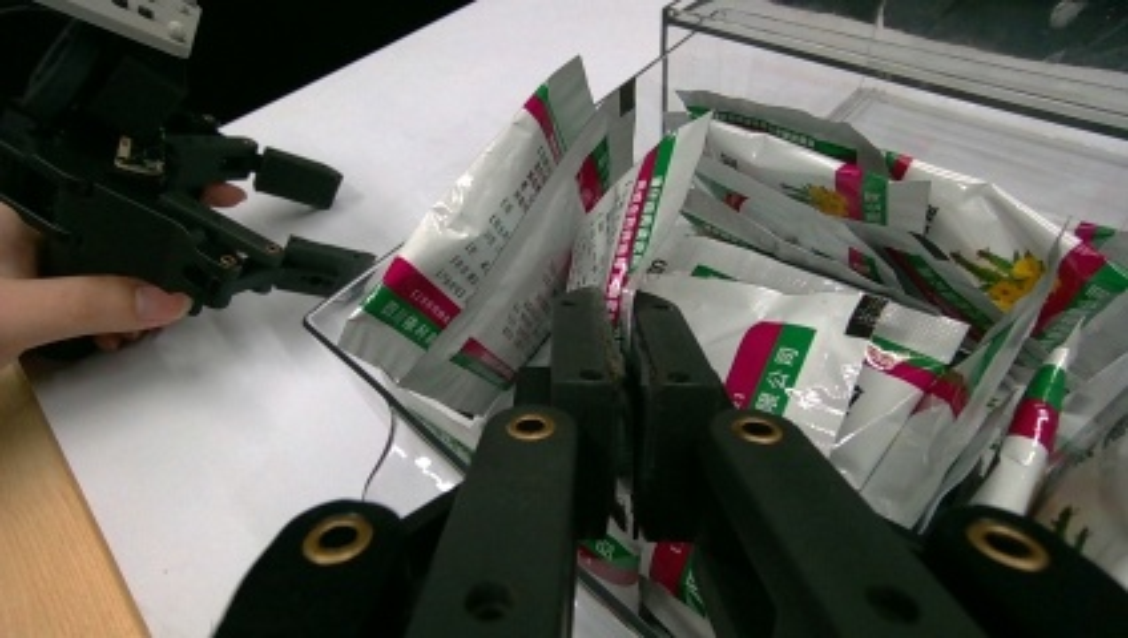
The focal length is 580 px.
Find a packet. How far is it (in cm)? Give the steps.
Location: (445, 259)
Edges: (371, 359), (585, 74)
Size in pixels = √((585 - 371)² + (359 - 74)²) = 356 px
Real size ≈ 8.2 cm
Depth = focal length · real size / size in pixels = 580 · 8.2 / 356 = 13.4 cm
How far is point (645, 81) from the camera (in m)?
0.182
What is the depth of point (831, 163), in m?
0.156
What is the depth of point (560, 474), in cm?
6.3
